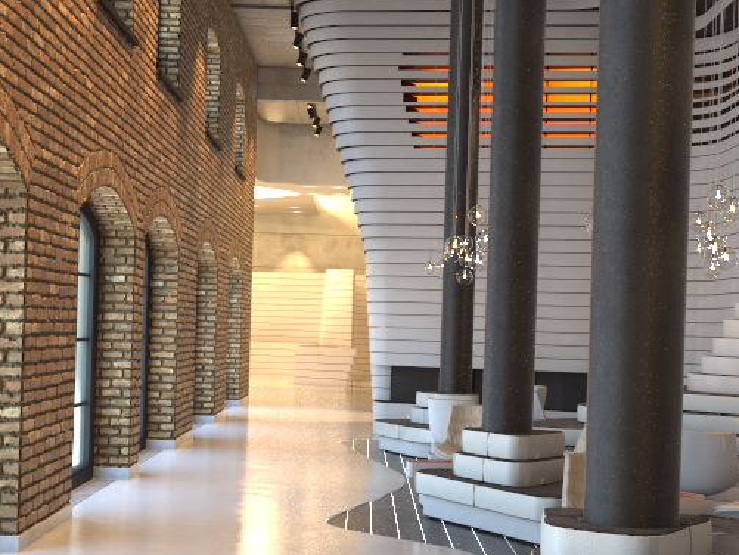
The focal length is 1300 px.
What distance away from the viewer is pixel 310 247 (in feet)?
127

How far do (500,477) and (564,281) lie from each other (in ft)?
28.8

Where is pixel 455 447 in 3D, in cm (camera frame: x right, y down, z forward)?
(76, 153, 1158)

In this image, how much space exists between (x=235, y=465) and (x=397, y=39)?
744 cm

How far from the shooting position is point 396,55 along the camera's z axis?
711 inches

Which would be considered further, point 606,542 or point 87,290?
point 87,290

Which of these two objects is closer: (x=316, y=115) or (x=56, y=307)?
(x=56, y=307)

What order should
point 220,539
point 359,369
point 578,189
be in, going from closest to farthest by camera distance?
point 220,539
point 578,189
point 359,369

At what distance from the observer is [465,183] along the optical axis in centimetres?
1481

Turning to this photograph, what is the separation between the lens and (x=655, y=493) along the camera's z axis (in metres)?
4.97

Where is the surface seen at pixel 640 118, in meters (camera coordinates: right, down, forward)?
(1.04, -0.61, 5.02)

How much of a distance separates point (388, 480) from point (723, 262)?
4.35 metres

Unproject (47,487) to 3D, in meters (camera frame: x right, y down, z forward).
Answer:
(-2.18, 1.42, 8.75)

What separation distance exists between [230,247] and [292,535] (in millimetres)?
11705

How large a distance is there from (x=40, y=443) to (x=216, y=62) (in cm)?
1063

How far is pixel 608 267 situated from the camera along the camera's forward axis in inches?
199

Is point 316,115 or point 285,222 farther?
point 285,222

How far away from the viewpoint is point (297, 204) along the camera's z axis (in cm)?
3589

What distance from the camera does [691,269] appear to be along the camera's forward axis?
17.0m

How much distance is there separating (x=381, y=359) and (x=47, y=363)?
10055 millimetres

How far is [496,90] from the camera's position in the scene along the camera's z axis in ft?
31.3

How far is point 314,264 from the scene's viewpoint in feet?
127

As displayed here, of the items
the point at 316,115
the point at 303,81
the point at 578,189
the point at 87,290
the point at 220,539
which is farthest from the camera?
the point at 316,115
